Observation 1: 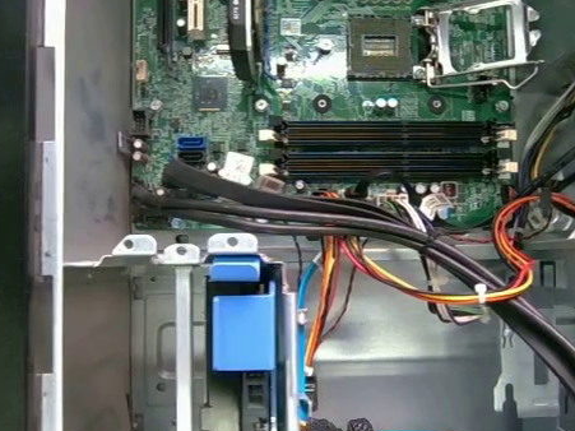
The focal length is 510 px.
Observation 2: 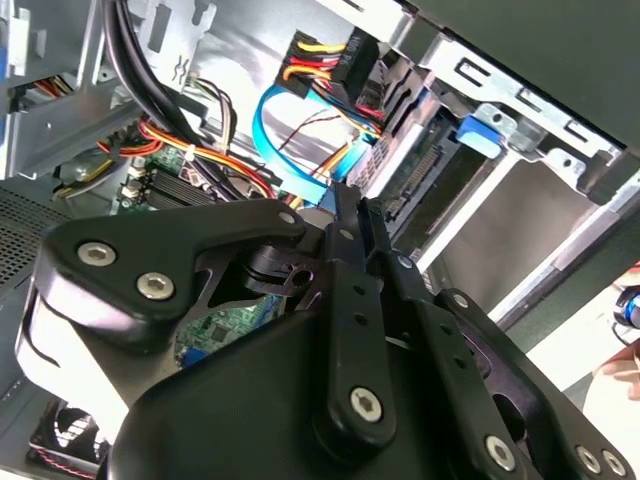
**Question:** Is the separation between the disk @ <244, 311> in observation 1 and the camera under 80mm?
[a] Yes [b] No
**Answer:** [b]

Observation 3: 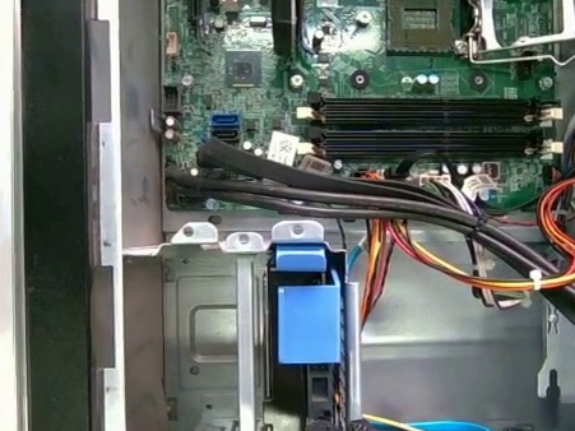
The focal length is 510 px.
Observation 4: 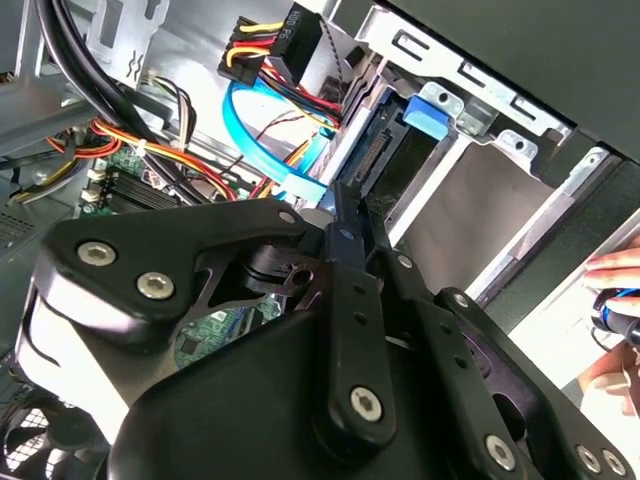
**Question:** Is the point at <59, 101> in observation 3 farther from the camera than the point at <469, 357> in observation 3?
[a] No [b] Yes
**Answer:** [a]

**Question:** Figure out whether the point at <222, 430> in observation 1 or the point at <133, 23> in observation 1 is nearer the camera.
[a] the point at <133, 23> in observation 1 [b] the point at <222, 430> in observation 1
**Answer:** [b]

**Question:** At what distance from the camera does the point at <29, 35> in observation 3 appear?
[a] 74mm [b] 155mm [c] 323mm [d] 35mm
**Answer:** [b]

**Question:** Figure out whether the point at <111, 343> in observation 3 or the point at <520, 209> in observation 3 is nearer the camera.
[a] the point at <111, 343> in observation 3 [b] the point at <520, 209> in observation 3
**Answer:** [a]

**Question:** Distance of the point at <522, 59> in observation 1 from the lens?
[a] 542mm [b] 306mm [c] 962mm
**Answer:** [b]

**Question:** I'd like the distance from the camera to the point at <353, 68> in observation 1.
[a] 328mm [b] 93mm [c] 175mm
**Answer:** [a]

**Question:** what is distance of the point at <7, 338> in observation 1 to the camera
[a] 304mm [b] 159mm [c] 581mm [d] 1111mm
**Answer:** [b]

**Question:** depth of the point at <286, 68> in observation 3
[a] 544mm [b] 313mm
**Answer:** [b]

